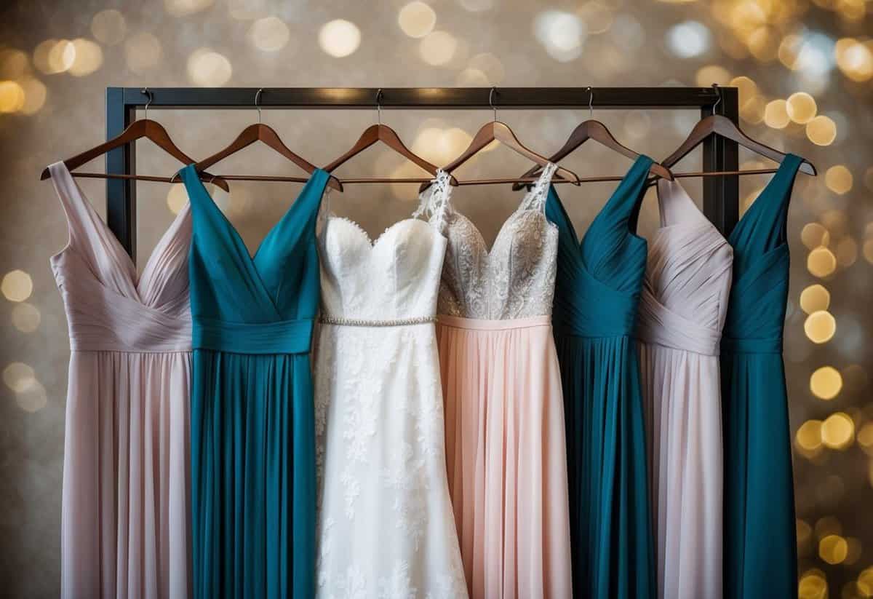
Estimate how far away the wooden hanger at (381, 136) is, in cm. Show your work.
Opposite edges: (324, 167), (438, 167)
True size: about 28.1 cm
Size in pixels = 438 - 324 = 114 px
Focal length: about 630 px
Distance = focal length * true size / size in pixels = 630 * 28.1 / 114 = 155.3 cm
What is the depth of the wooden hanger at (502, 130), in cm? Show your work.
Opposite edges: (443, 172), (574, 173)
True size: about 32.0 cm
Size in pixels = sqrt((574 - 443)^2 + (173 - 172)^2) = 131 px
Distance = focal length * true size / size in pixels = 630 * 32.0 / 131 = 153.9 cm
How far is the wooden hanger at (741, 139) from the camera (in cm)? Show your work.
Opposite edges: (660, 162), (816, 170)
True size: about 39.8 cm
Size in pixels = sqrt((816 - 660)^2 + (170 - 162)^2) = 156 px
Distance = focal length * true size / size in pixels = 630 * 39.8 / 156 = 160.7 cm
